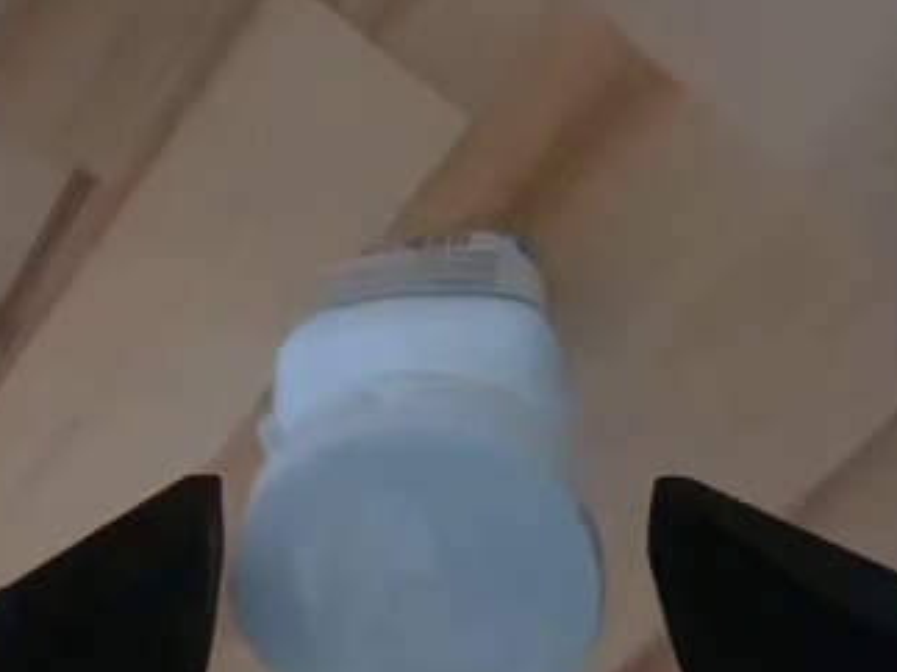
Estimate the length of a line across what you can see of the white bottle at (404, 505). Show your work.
True size ~ 3.5 cm
Edges: (239, 538), (569, 474)
Apparent size = sqrt((569 - 239)**2 + (538 - 474)**2) = 336 px
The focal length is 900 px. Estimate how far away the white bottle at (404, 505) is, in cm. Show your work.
Distance from the camera = focal length * true size / apparent size = 900 * 3.5 / 336 = 9.4 cm
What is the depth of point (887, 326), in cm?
15.9
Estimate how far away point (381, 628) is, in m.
0.095
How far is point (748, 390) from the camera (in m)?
0.166
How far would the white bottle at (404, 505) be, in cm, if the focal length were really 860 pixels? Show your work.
Distance from the camera = focal length * true size / apparent size = 860 * 3.5 / 336 = 9.0 cm
